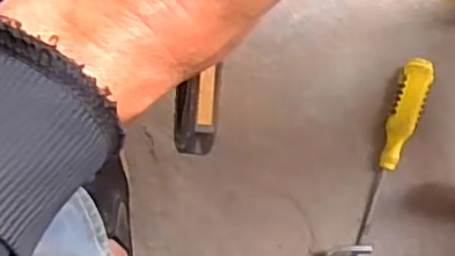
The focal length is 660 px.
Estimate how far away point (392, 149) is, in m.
0.64
